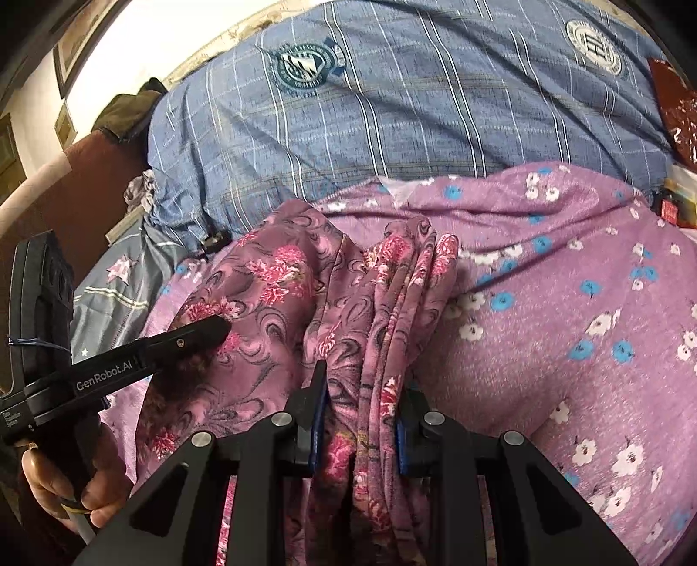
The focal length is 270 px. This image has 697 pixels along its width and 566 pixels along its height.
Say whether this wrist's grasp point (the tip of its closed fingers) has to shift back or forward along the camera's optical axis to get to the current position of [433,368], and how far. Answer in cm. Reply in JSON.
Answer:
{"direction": "forward", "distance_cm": 6.1}

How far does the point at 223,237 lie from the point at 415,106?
43.5cm

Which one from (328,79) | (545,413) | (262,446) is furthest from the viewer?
(328,79)

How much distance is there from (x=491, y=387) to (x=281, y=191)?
1.422 ft

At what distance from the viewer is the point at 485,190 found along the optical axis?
300 millimetres

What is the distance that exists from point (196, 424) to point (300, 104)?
18.69 inches

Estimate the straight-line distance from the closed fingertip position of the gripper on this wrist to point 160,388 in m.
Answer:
0.13

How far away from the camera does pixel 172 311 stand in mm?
375

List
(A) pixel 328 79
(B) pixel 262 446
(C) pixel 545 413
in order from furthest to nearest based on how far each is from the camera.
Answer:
1. (A) pixel 328 79
2. (C) pixel 545 413
3. (B) pixel 262 446

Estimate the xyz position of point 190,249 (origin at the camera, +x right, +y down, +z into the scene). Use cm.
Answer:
(-37.0, -10.7, 52.0)

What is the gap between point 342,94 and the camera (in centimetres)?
34.1

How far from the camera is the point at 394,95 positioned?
315mm

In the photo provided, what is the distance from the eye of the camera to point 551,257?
0.740ft

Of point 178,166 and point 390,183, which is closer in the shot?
point 390,183

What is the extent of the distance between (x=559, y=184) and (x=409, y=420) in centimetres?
35.3

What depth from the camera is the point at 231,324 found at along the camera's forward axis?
16.7 centimetres

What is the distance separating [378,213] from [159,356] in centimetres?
31.9

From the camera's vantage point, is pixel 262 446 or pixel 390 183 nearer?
pixel 262 446

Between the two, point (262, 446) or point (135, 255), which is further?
point (135, 255)

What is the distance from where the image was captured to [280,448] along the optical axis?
68 mm

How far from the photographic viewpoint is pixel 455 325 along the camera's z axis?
206 millimetres

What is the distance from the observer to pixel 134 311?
14.42 inches

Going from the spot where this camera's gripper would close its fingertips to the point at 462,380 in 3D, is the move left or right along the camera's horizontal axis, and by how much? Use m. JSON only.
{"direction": "right", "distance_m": 0.078}

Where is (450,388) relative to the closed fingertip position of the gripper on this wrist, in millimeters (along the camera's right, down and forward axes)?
(68, 29, 45)

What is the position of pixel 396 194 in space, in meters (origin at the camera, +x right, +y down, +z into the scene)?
(0.061, -0.143, 0.354)

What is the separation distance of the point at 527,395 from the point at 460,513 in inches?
5.70

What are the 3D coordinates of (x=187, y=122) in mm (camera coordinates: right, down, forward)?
(-366, -387, 413)
